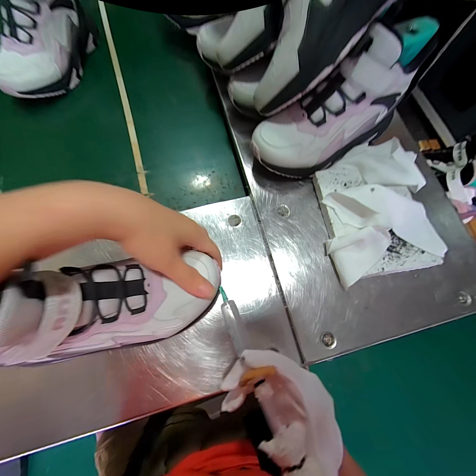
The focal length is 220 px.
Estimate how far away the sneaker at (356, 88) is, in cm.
29.7
